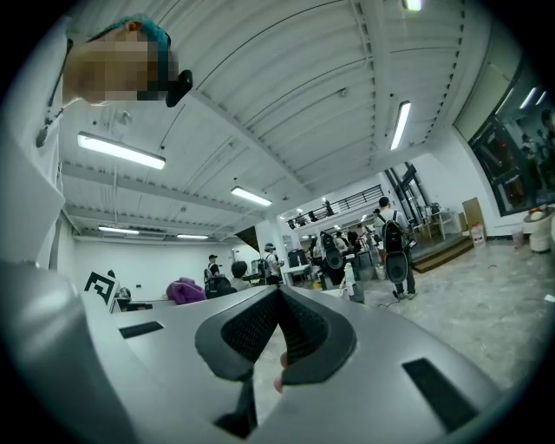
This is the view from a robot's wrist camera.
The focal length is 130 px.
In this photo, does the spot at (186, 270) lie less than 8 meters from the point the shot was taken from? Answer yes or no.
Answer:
yes
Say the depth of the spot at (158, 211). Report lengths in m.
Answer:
roughly 2.66 meters
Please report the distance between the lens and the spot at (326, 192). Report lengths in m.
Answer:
roughly 3.50 meters
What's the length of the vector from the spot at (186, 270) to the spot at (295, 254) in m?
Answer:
roughly 4.07 meters
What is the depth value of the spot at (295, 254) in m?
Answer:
roughly 3.94 meters
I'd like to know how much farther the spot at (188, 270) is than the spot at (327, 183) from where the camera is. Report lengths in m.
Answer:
roughly 0.79 meters
